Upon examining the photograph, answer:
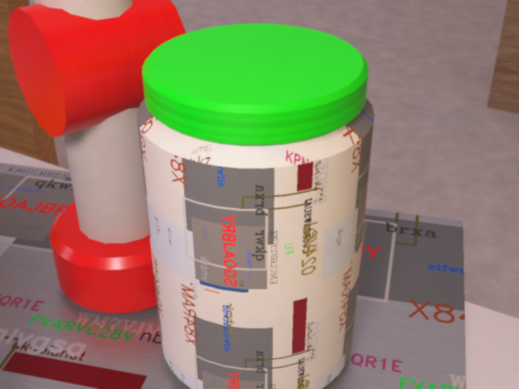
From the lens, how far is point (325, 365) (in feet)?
0.953

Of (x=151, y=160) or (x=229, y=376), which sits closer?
(x=151, y=160)

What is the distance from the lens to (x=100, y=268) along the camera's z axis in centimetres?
32.6

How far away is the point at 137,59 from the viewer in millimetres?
289

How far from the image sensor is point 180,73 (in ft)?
0.796

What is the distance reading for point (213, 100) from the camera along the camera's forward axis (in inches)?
8.79

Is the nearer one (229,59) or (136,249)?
(229,59)

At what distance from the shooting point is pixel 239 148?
22.8 centimetres

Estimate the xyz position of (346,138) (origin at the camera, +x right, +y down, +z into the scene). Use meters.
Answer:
(0.030, -0.019, 0.239)

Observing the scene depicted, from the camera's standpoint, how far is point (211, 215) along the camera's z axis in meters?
0.240

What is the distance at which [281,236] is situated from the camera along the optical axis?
0.243 m

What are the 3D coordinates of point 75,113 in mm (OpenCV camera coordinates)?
(-75, -33, 282)

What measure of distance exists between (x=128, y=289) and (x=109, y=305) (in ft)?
0.044

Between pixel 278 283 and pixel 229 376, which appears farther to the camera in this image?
pixel 229 376

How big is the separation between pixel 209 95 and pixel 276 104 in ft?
0.075

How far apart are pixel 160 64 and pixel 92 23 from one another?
0.050m

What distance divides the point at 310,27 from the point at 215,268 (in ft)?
9.357
